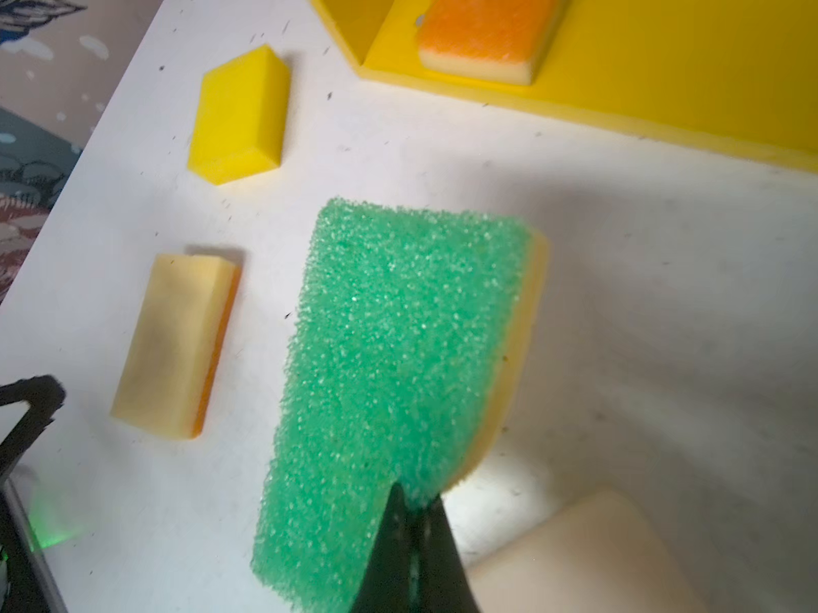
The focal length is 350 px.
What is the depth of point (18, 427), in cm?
18.6
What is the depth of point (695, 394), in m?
0.140
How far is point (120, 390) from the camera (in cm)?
24.4
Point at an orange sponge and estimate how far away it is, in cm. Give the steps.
Location: (478, 39)
Edge pixels: (417, 42), (548, 42)
Size in pixels = 548 − 417 = 131 px
Actual size ≈ 7.1 cm
Distance = focal length × actual size / size in pixels = 350 × 7.1 / 131 = 19.0 cm
